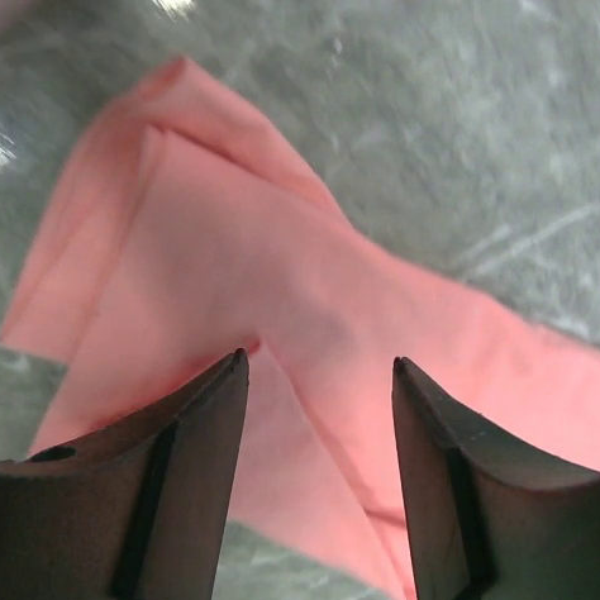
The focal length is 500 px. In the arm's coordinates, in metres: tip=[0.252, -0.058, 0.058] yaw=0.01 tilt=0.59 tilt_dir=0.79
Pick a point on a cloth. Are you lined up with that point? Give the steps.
Cloth: at (193, 241)
Going straight down, the gripper lands at: (272, 304)
Offset right in the image: about -0.025 m
Offset up in the image: about 0.029 m
Image right, in the arm's axes = (cos(yaw), sin(yaw)) = (cos(0.01), sin(0.01)) = (1.000, 0.010)
Image up, in the arm's axes = (-sin(yaw), cos(yaw)) = (-0.010, 1.000)
Move = offset right * image right + offset up * image up = -0.025 * (1.000, 0.010) + 0.029 * (-0.010, 1.000) = (-0.025, 0.029) m
Target = tip + move = (0.252, -0.058) + (-0.025, 0.029) = (0.227, -0.029) m
Length of the move = sqrt((-0.025)^2 + 0.029^2) = 0.038 m
Lined up (within 0.02 m)? 0.038 >= 0.02, so no
